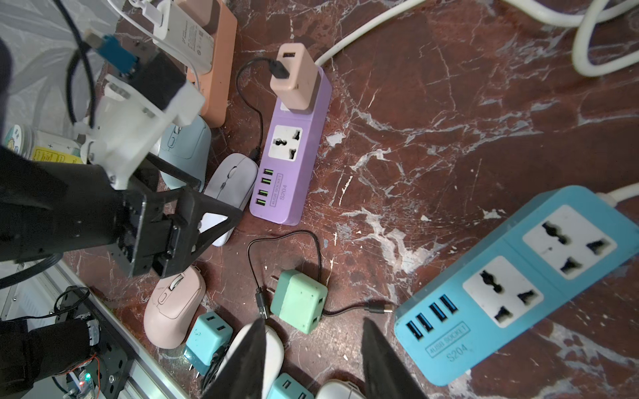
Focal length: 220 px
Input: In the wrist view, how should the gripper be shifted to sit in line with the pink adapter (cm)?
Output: Left by 2 cm, then up by 9 cm
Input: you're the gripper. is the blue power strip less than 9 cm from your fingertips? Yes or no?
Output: No
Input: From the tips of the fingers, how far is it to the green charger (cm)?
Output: About 12 cm
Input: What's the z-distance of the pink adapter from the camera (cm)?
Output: About 19 cm
